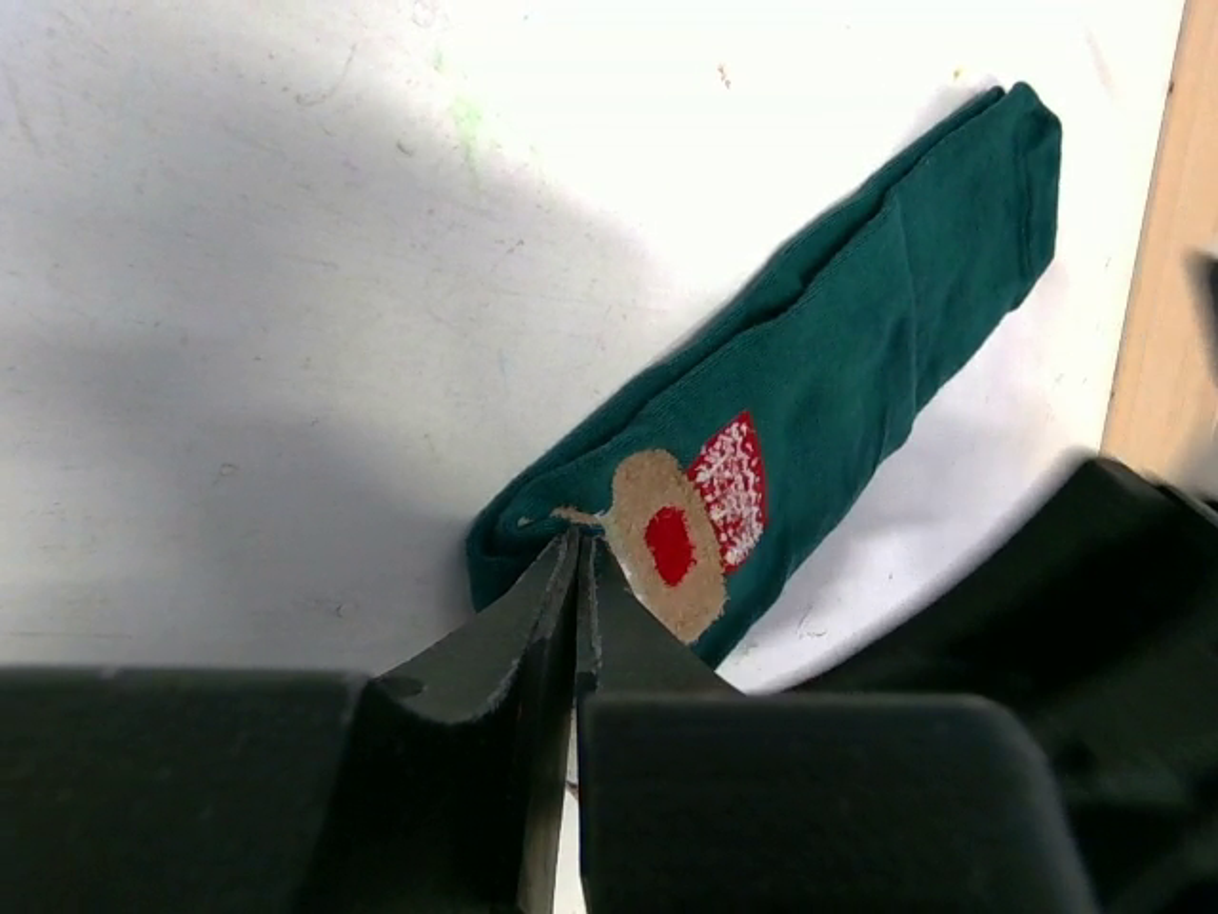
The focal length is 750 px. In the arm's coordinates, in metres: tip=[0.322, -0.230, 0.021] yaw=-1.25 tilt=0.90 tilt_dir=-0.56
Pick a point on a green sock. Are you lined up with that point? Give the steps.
Green sock: pixel (726, 461)
Spot straight below the gripper: (535, 529)
Gap right in the picture ≈ 0.050 m
Gap up in the picture ≈ 0.007 m
Picture right, in the arm's axes = (cos(yaw), sin(yaw)) = (cos(-1.25), sin(-1.25)) = (0.315, -0.949)
Picture up, in the arm's axes = (-sin(yaw), cos(yaw)) = (0.949, 0.315)
Move = gap right * picture right + gap up * picture up = 0.050 * (0.315, -0.949) + 0.007 * (0.949, 0.315) = (0.022, -0.045) m
New position = tip + move = (0.322, -0.230) + (0.022, -0.045) = (0.344, -0.275) m
Length of the move = sqrt(0.022^2 + (-0.045)^2) = 0.050 m
Lined up (within 0.02 m)? 0.050 >= 0.02, so no
